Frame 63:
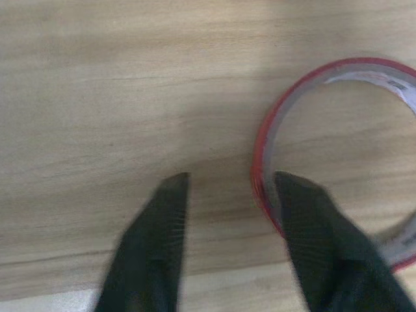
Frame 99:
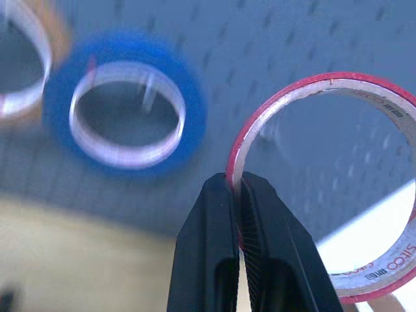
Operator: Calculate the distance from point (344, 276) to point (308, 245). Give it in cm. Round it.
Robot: 5
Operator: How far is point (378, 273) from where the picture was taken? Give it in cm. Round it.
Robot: 10
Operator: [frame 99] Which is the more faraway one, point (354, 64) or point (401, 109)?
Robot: point (354, 64)
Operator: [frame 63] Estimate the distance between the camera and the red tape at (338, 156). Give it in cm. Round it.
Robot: 11
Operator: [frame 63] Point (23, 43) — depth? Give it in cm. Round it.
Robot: 11
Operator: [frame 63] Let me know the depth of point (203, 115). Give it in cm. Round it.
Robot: 11
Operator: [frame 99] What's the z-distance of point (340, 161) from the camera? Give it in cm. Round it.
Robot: 28
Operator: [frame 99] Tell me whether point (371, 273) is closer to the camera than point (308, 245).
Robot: no
